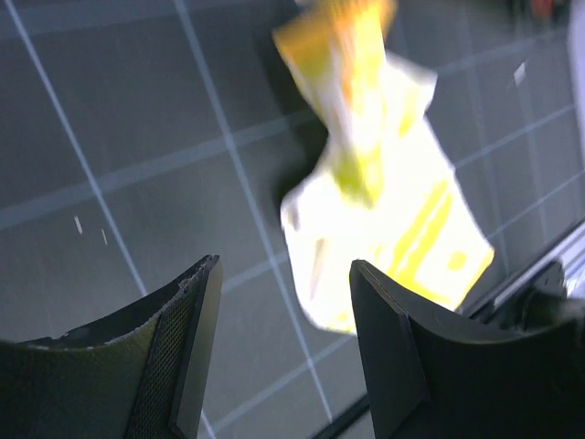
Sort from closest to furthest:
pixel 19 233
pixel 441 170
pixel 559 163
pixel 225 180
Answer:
pixel 19 233 → pixel 225 180 → pixel 441 170 → pixel 559 163

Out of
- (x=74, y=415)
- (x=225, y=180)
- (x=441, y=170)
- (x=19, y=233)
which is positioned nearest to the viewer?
(x=74, y=415)

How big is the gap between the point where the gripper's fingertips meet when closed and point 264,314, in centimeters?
17.2

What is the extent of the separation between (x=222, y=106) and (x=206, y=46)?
0.045m

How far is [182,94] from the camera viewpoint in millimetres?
261

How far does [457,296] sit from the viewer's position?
0.428m

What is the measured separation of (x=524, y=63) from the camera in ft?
1.512

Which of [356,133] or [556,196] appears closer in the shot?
[356,133]

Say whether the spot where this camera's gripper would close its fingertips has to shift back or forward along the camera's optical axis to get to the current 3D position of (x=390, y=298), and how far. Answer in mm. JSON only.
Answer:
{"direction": "back", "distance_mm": 51}

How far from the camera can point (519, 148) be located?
1.545 ft

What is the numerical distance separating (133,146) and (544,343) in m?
0.259

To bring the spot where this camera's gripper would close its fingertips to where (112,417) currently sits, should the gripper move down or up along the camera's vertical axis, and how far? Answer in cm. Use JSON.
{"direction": "down", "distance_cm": 1.7}

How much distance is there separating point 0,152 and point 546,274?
62.7 cm

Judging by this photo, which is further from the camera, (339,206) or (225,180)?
(339,206)

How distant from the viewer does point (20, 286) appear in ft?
0.735

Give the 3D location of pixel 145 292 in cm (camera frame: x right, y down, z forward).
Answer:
(-10.8, 5.1, 26.0)

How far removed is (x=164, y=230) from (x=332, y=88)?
16.7cm

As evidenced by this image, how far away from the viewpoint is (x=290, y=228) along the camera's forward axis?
0.311 metres

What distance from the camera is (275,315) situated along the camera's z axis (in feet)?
1.032

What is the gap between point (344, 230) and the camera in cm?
33.6

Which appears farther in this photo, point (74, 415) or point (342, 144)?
point (342, 144)

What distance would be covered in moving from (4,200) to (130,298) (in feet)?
0.323

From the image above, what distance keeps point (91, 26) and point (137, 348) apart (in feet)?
0.802

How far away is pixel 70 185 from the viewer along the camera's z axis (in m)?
0.232

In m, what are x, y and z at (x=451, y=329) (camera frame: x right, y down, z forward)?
(0.033, 0.022, 0.074)

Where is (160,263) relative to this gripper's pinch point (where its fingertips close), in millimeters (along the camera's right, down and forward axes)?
(-95, 13, 115)

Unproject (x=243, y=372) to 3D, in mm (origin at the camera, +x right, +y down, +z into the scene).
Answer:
(-42, 128, 304)
